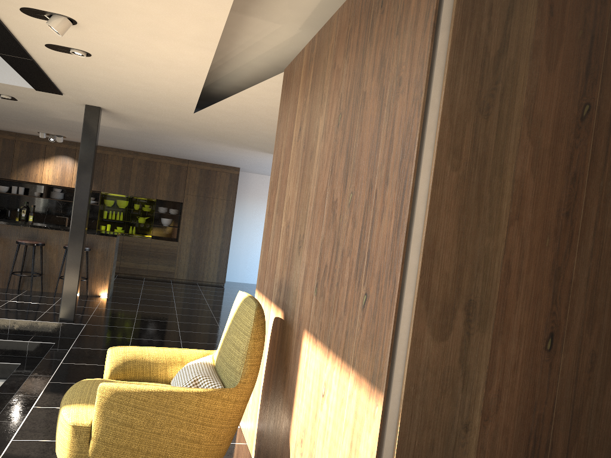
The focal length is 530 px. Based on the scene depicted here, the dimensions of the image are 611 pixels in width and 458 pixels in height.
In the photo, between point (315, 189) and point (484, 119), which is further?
point (315, 189)

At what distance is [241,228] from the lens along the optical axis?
1291cm

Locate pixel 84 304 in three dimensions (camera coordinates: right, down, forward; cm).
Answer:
(-324, 100, 776)

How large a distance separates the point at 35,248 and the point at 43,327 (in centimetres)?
198

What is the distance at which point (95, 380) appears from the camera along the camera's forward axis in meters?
3.05

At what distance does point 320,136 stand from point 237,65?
270 centimetres

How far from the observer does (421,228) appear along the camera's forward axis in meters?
1.74

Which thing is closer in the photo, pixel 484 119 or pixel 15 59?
pixel 484 119

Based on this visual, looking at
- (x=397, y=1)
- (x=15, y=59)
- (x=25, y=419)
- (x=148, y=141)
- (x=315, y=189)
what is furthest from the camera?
(x=148, y=141)

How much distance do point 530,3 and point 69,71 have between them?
4.38 metres

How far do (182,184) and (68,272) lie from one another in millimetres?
5304

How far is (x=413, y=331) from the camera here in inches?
67.9

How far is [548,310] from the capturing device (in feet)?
6.10

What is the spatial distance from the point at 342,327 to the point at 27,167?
34.7ft

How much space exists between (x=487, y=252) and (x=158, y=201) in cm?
1127

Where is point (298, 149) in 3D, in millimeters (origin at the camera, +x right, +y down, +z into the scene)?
(-42, -532, 3237)

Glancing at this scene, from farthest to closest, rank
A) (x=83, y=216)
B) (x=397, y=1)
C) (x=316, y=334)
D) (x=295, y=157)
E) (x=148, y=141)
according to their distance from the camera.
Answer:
1. (x=148, y=141)
2. (x=83, y=216)
3. (x=295, y=157)
4. (x=316, y=334)
5. (x=397, y=1)

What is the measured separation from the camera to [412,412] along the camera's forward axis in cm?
174

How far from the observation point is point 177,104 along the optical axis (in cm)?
581

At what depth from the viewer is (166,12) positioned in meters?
3.14

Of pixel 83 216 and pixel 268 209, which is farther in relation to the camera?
pixel 83 216

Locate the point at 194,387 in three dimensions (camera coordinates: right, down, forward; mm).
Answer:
(-588, 806, 2810)

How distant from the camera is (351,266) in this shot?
2.13 metres
